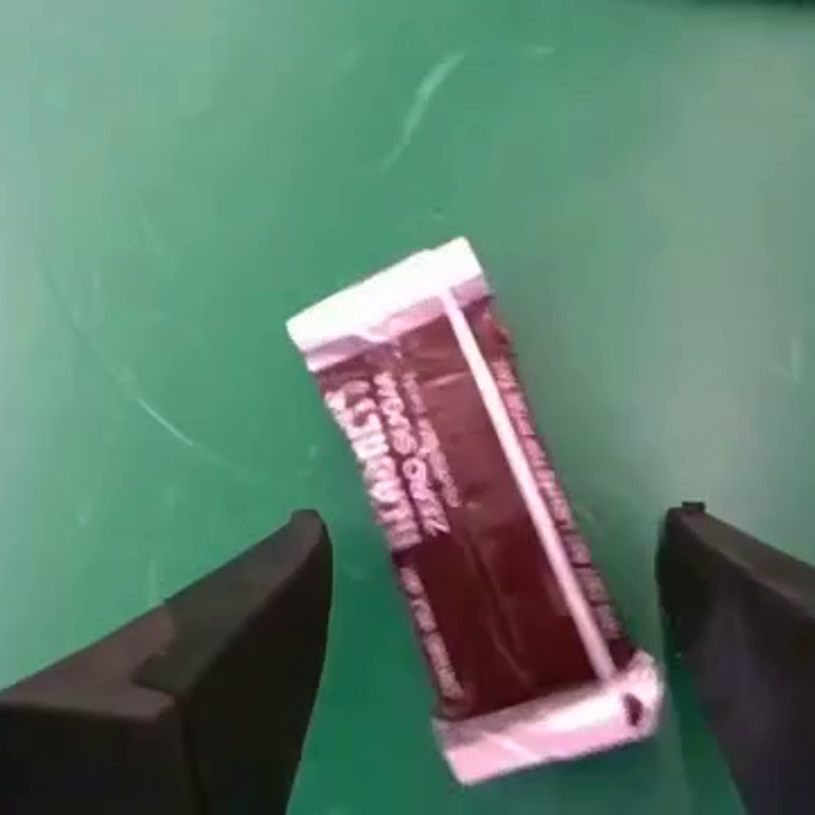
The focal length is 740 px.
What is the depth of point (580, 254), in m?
0.121
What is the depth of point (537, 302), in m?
0.121
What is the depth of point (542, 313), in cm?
12.0
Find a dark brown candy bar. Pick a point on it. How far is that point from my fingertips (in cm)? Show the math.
Where the fingertips would meet: at (502, 543), depth ≈ 11.0 cm
Dark brown candy bar: at (474, 533), depth ≈ 10.2 cm
Ahead = object depth − fingertip depth = 10.2 − 11.0 = -0.8 cm
Right of the fingertips ≈ -0.5 cm
Down from the fingertips ≈ -0.3 cm
Straight-line distance = √(ahead² + right² + down²) = √((-0.8)² + (-0.5)² + (-0.3)²) = 1.0 cm
